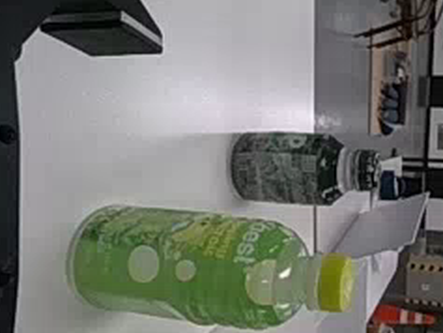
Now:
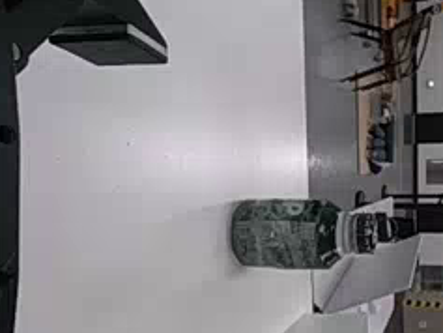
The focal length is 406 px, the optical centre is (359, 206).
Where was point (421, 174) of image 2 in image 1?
[432, 139]
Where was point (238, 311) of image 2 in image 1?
hidden
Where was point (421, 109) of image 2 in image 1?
[437, 71]
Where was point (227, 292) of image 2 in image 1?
hidden
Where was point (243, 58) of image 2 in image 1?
out of view
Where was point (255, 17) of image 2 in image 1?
out of view
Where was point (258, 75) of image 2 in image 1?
[264, 4]
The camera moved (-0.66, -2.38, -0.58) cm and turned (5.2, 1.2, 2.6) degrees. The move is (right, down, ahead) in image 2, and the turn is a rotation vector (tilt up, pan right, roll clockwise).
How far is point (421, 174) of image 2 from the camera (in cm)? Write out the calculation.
Match in image 1: (432, 139)
Lens distortion: small
With the camera's turn undone = (432, 139) rotated by (-5.2, -1.2, -2.6) degrees = (420, 174)
Parallax in x = 420 − 421 = -1 px, too small to triangulate
Estimated depth ≈ 979.2 cm
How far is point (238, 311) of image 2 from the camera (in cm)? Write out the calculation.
Match in image 1: hidden, so can't triangulate
Estimated depth ≈ 39.3 cm
